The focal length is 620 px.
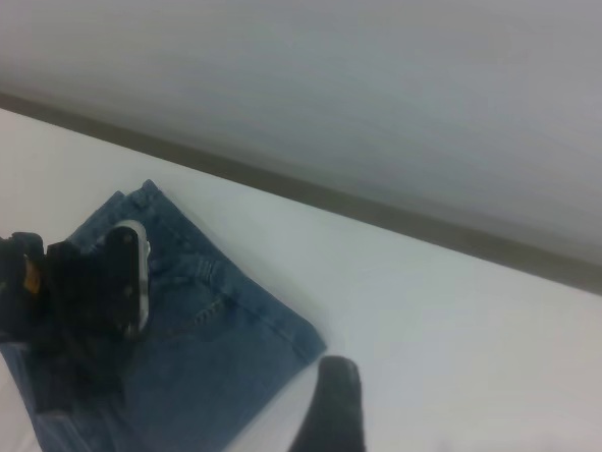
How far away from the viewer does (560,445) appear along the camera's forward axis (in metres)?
0.523

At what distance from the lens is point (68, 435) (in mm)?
569

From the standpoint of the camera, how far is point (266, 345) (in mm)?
580

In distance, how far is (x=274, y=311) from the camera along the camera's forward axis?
1.964ft

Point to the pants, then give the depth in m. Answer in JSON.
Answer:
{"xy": [212, 381], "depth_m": 0.572}

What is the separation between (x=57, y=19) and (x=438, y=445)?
55.2 cm

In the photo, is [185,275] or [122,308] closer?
[122,308]

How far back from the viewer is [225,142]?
0.744 metres

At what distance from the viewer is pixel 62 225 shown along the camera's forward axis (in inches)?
27.17

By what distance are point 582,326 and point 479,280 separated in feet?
0.312

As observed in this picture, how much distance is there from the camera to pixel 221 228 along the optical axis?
66.1 centimetres

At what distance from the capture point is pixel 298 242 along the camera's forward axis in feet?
2.100

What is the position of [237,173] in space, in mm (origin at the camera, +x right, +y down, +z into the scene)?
(-79, -66, 774)

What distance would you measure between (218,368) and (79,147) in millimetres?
333

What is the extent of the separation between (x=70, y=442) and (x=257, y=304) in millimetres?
210

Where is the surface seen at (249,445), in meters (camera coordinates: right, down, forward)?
(-0.046, 0.197, 0.554)

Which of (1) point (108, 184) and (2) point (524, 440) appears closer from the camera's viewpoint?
(2) point (524, 440)
